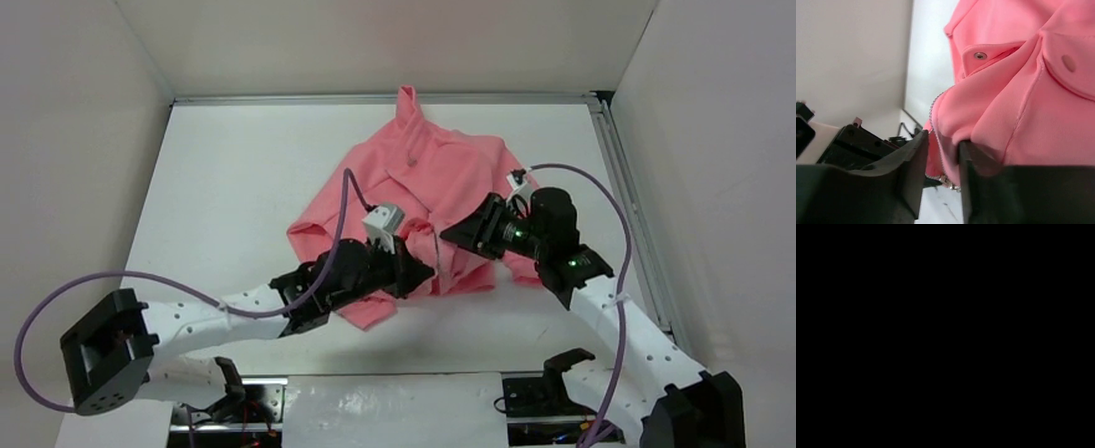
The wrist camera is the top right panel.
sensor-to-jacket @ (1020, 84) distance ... 12.9 centimetres.
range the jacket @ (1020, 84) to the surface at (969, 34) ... 25.0 centimetres.
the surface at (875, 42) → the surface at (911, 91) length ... 23.6 centimetres.
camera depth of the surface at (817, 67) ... 65.0 centimetres.
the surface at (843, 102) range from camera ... 72.7 centimetres.
